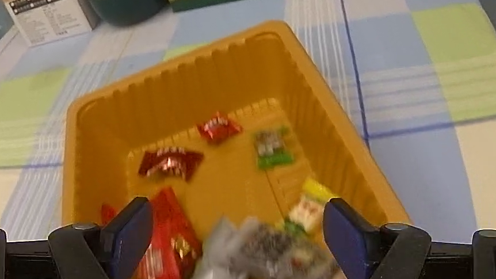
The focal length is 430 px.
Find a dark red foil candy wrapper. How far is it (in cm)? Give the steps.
Pixel: (170, 161)
Endpoints: (142, 159), (197, 166)
Size in the image = √((197 − 142)² + (166 − 159)²) = 55 px
Actual size ≈ 5.0 cm
Depth = focal length × actual size ÷ size in the image = 430 × 5.0 ÷ 55 = 39.1 cm
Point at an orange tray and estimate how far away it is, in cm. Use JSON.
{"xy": [256, 75], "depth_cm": 39.5}
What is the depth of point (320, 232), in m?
0.294
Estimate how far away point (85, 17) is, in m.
0.624
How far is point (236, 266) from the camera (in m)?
0.269
